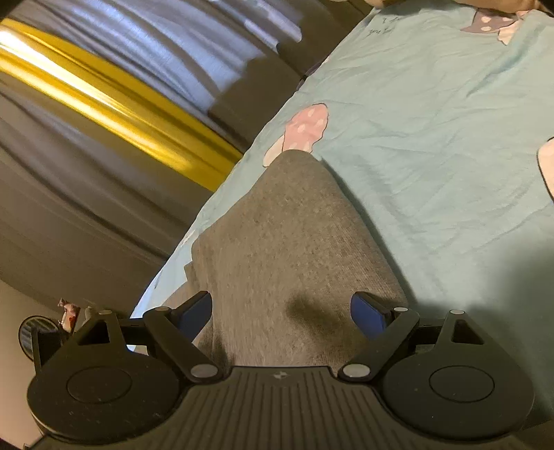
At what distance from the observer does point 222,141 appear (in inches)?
44.05

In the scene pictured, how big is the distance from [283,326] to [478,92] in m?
0.260

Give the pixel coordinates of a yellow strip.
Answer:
(114,110)

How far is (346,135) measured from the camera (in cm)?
27.4

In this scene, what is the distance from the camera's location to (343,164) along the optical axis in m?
0.257

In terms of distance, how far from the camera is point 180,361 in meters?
0.058

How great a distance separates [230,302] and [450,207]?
0.226 meters

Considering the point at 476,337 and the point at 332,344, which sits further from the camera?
the point at 332,344

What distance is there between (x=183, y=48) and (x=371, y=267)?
3.998 ft

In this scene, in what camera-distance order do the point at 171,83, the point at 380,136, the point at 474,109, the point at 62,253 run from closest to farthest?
the point at 474,109
the point at 380,136
the point at 171,83
the point at 62,253

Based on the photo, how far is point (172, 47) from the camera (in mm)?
845

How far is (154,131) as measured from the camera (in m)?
1.018

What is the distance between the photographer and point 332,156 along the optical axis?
279mm

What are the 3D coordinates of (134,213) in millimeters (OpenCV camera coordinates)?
(-753, -120, 1155)

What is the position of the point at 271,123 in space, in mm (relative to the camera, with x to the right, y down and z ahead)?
(-23, -241, 509)

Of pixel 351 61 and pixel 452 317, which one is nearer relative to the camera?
pixel 452 317

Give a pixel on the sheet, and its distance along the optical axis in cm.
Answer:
(386,27), 28.9 cm

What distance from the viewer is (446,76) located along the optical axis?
0.179 meters

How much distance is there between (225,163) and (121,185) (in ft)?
1.814
